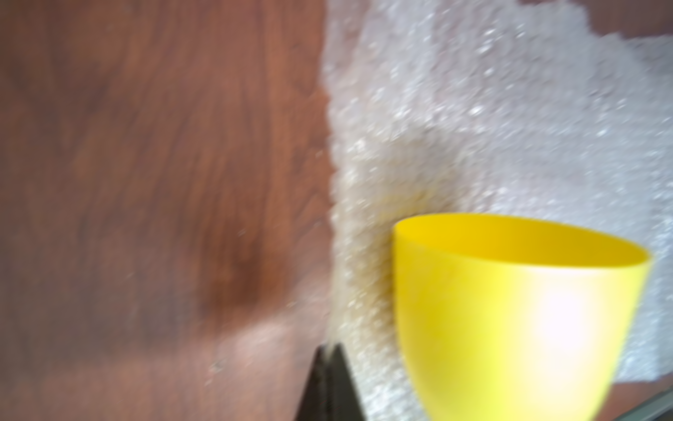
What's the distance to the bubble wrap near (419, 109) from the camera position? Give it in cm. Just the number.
11.2
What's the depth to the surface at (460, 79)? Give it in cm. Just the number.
11.4
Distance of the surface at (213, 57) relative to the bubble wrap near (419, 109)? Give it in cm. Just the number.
9.2
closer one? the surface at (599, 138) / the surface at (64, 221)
surface at (64, 221)
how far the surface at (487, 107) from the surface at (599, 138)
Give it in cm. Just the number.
9.3
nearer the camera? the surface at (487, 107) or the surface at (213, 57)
surface at (213, 57)
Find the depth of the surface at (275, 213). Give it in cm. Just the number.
11.2
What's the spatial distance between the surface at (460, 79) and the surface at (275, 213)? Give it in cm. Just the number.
10.9
